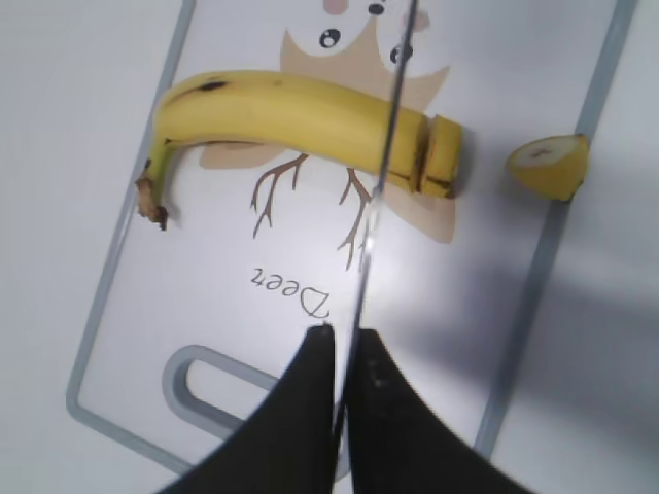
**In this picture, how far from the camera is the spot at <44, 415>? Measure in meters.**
0.304 m

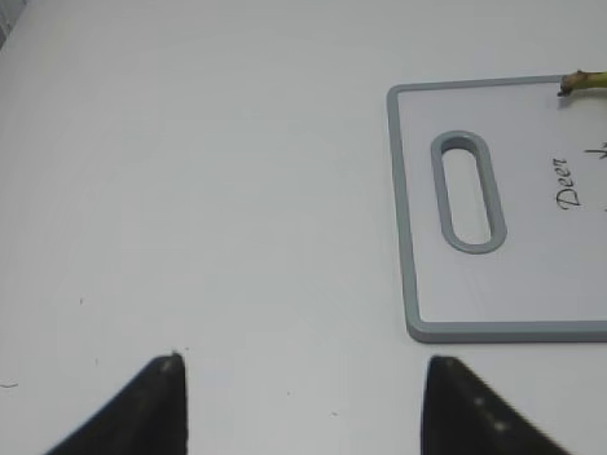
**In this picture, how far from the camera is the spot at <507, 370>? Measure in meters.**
0.356 m

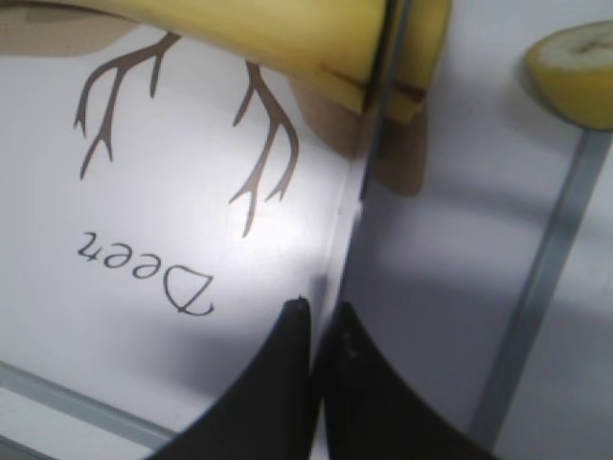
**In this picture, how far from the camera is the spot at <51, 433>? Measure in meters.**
0.154 m

